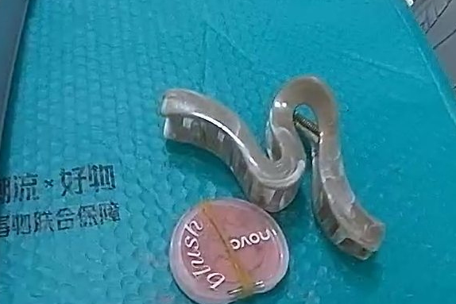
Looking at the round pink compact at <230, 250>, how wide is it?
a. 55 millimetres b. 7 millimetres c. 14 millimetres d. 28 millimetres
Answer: a
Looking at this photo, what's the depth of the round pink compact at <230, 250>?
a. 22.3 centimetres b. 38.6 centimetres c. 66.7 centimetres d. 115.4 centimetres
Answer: a
